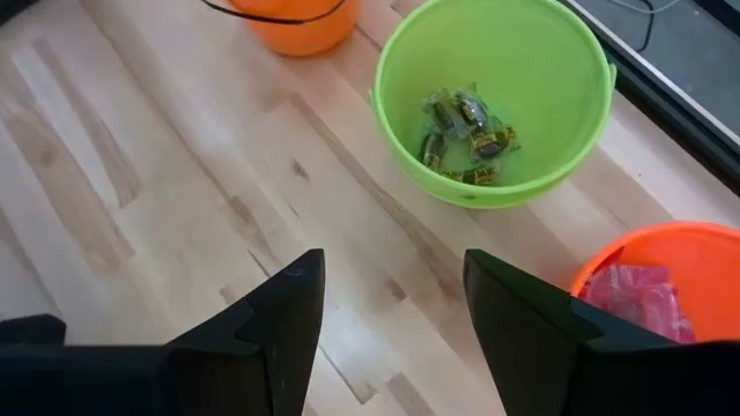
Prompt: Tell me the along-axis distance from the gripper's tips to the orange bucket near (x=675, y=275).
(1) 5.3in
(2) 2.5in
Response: (1) 5.3in

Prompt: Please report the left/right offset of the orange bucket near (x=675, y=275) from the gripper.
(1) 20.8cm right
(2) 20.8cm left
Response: (1) 20.8cm right

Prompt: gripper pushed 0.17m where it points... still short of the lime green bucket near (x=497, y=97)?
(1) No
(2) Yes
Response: (2) Yes

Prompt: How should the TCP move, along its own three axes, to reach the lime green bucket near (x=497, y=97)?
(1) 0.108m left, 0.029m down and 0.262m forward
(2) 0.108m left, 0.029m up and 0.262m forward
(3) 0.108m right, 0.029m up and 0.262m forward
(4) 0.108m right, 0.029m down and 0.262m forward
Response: (3) 0.108m right, 0.029m up and 0.262m forward

